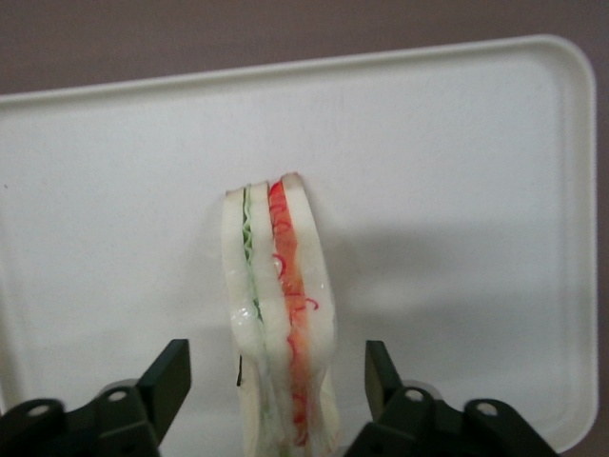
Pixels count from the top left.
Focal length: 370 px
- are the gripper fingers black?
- yes, both black
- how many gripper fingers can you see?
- There are two gripper fingers in view.
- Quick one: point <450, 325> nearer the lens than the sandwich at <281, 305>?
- No
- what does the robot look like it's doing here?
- reaching to pick up a sandwich
